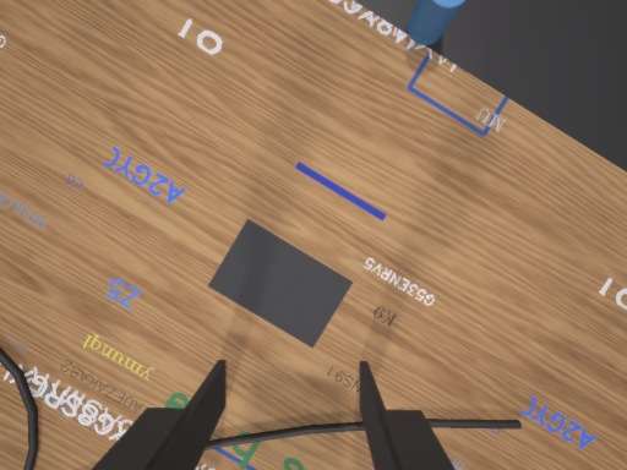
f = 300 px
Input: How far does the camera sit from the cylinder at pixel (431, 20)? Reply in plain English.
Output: From the viewpoint of this photo, the cylinder at pixel (431, 20) is 0.128 m away.
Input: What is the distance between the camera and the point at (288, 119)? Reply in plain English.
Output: In this image, the depth of the point at (288, 119) is roughly 0.146 m.
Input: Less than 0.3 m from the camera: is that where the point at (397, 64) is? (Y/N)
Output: Y.
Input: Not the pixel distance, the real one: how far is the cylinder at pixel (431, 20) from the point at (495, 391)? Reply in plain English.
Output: Going straight from the cylinder at pixel (431, 20) to the point at (495, 391) covers 0.178 m.
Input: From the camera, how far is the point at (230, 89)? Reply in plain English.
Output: In this image, the depth of the point at (230, 89) is roughly 0.146 m.
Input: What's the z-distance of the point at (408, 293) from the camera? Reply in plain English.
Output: The image puts the point at (408, 293) at a depth of 0.150 m.
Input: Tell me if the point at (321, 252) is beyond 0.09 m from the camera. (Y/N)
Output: Y.
